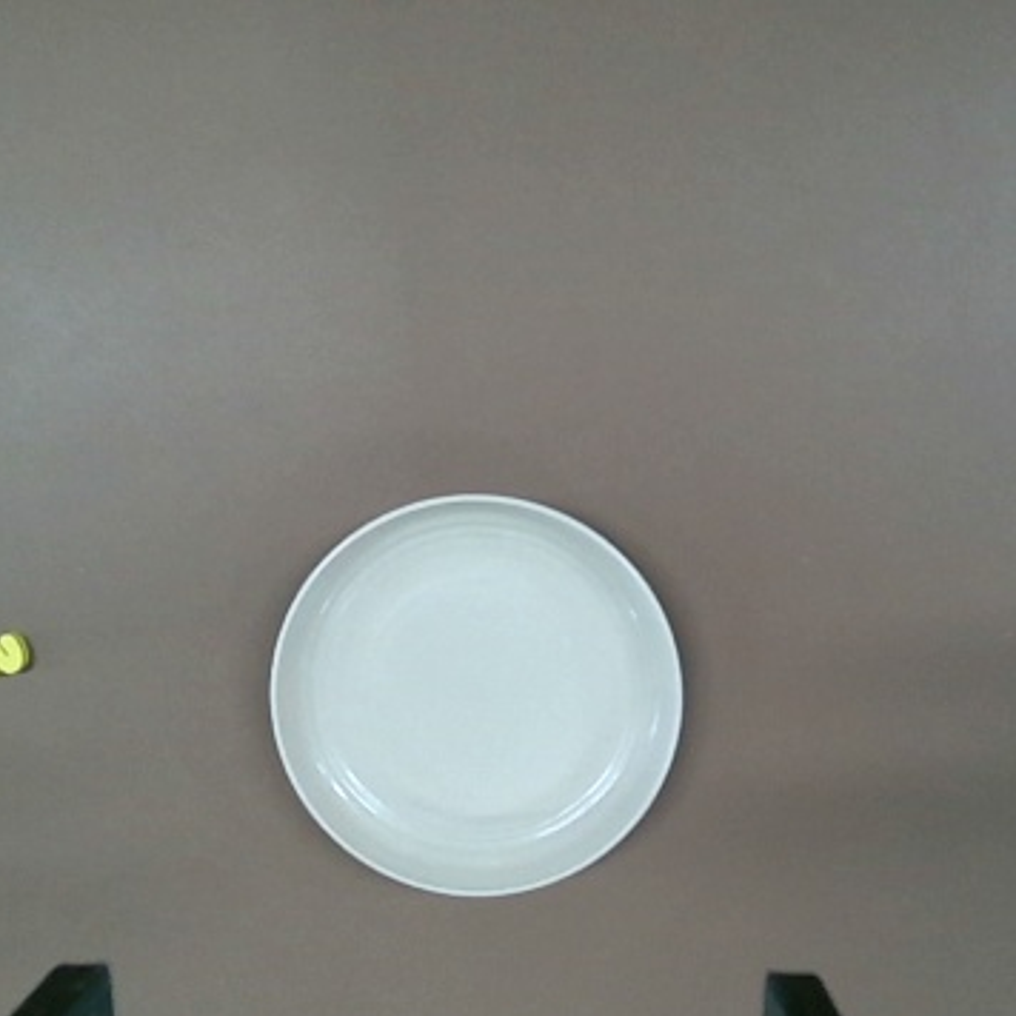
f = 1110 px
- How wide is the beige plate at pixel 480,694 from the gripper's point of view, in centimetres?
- 20.0 centimetres
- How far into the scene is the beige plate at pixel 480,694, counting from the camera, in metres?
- 0.551 metres
